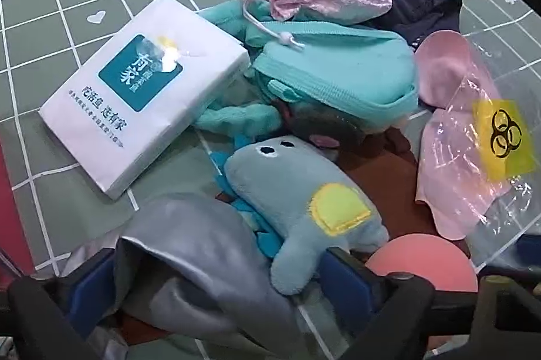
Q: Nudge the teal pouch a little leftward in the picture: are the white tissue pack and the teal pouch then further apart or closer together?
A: Closer together.
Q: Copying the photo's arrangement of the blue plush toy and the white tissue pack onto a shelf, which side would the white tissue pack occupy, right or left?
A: Left.
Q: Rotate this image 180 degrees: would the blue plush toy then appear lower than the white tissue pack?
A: No.
